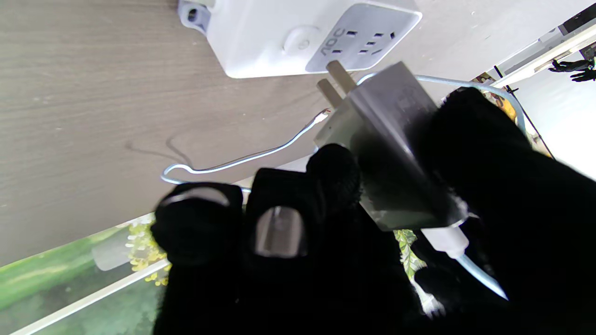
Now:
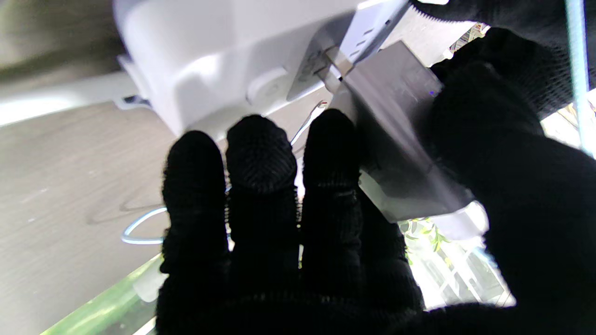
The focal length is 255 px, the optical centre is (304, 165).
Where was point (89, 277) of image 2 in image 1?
[58, 215]
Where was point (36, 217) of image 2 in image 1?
[53, 100]
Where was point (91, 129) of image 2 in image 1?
[142, 20]
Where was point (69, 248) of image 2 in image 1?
[59, 162]
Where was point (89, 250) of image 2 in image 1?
[74, 175]
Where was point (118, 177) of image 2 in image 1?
[137, 93]
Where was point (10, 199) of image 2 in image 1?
[45, 65]
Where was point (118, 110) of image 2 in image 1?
[170, 11]
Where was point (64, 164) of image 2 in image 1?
[104, 48]
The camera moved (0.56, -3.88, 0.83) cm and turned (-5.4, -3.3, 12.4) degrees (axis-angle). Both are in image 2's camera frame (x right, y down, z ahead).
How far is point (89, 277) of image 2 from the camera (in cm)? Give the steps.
Same point in image 1: (58, 215)
Lens distortion: small
Corrected for the turn = (58, 215) rotated by (5.4, 3.3, -12.4) degrees = (102, 235)
Shift in y = 235 - 277 = -42 px
Pixels from centre = 235 - 165 = 70 px
Depth = (focal length * move down - pixels from centre * move ahead) / shift = (255 * (-3.88) - 70 * 0.83) / (-42) = (-989.4 - 58.1) / (-42) = -1047.5 / (-42) = 24.9 cm
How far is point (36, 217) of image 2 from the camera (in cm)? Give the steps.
Same point in image 1: (53, 100)
Lens distortion: too large to triangulate
Depth: about 11.0 cm
